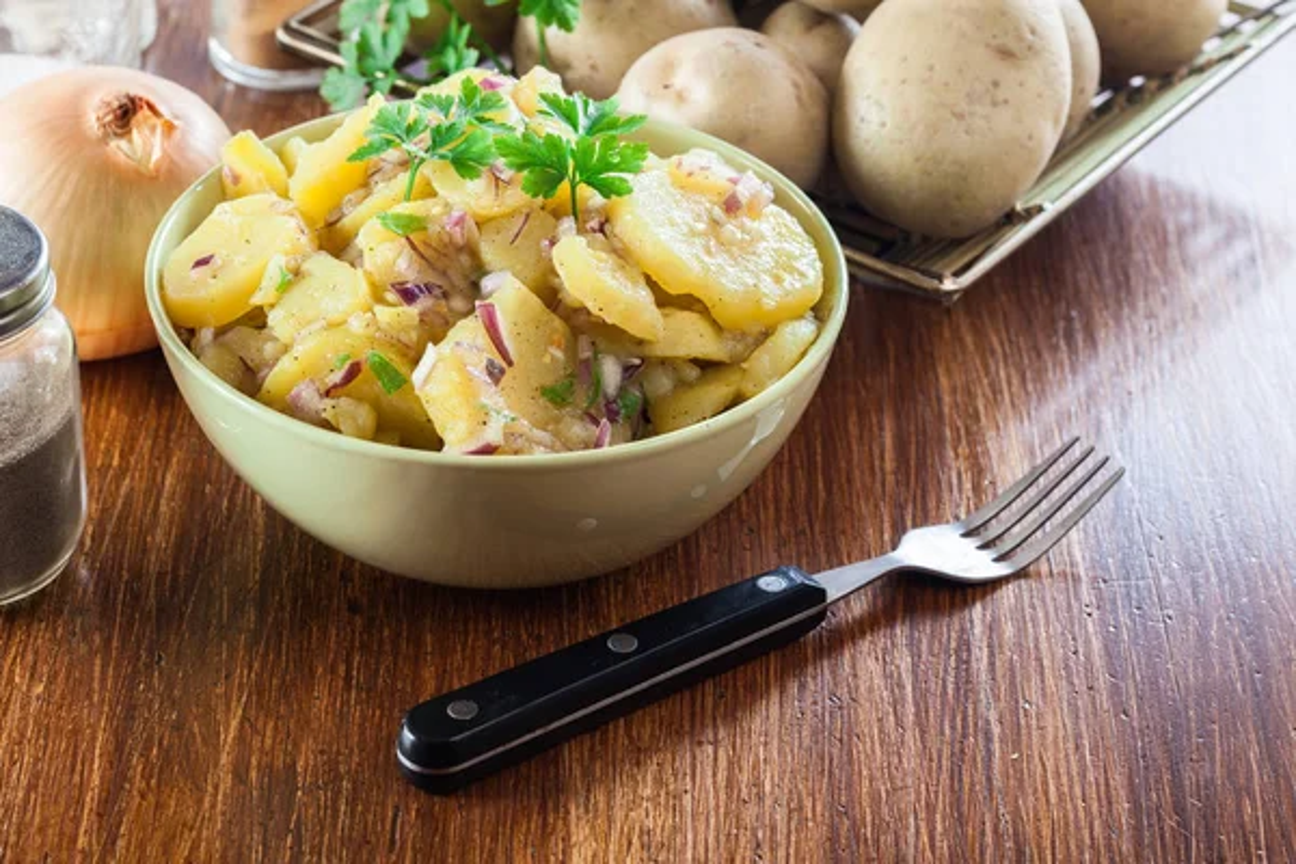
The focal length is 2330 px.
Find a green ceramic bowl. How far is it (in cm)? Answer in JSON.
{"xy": [497, 493], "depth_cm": 50.2}
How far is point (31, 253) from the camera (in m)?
0.514
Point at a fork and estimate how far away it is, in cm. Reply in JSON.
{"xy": [726, 633], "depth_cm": 53.0}
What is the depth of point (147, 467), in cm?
59.4
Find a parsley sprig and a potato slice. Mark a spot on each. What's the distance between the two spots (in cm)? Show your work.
Parsley sprig: at (435, 132), depth ≈ 54.1 cm
Potato slice: at (720, 253), depth ≈ 54.1 cm
Offset in the image plane ≈ 7.2 cm
Depth offset = 54.1 - 54.1 = 0.0 cm
Distance = √(offset in the image plane² + depth offset²) = √(7.2² + 0.0²) = 7.2 cm
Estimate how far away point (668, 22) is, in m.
0.706
